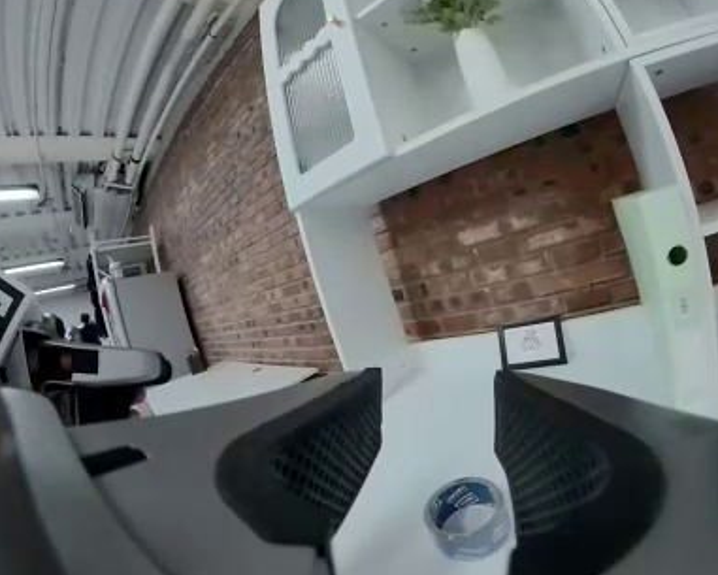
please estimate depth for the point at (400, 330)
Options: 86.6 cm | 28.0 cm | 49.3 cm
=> 86.6 cm
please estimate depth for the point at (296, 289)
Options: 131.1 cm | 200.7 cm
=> 131.1 cm
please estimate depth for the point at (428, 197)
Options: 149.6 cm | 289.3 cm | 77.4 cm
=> 77.4 cm
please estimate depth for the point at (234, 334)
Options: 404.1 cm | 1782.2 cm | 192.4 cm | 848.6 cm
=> 192.4 cm
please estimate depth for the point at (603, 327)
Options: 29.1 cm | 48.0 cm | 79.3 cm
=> 48.0 cm
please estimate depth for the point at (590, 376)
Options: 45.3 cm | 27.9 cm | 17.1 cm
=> 45.3 cm
